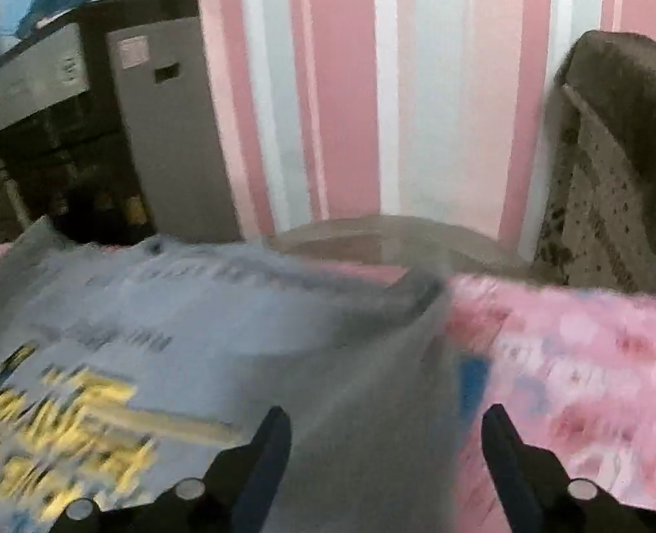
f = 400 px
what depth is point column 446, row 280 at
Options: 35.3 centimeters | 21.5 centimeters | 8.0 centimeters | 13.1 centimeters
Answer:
21.5 centimeters
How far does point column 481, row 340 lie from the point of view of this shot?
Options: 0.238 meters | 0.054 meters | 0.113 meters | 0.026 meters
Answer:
0.238 meters
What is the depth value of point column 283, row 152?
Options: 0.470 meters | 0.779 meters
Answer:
0.779 meters
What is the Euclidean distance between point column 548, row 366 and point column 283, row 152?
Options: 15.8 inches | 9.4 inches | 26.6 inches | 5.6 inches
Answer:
26.6 inches
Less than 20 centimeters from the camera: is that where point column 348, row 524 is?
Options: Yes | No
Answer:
Yes
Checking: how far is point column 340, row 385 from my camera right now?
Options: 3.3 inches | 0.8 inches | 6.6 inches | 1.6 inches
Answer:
6.6 inches
